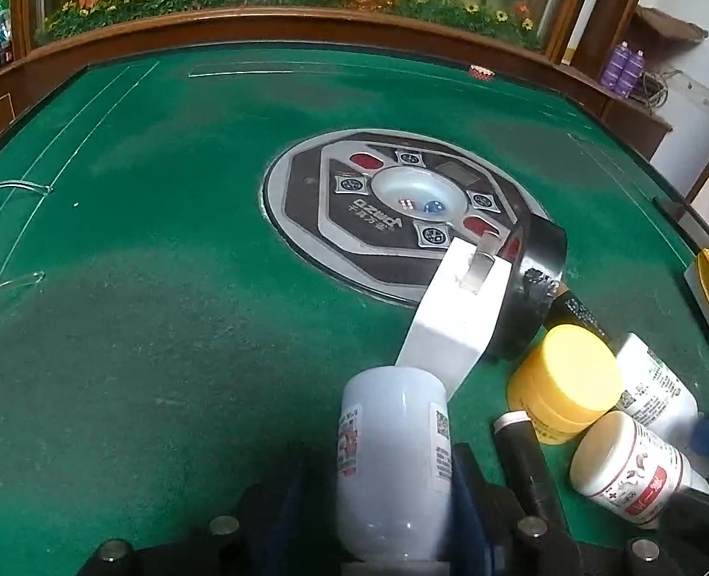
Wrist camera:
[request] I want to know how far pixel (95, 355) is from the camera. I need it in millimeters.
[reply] 138 millimeters
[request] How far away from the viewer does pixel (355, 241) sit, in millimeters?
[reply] 205 millimeters
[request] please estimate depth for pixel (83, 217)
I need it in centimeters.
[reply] 19.5 centimeters
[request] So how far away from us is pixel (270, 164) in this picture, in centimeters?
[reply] 25.0 centimeters
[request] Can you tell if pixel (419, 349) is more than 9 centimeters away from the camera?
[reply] yep
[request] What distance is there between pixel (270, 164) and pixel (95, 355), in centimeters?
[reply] 16.4 centimeters
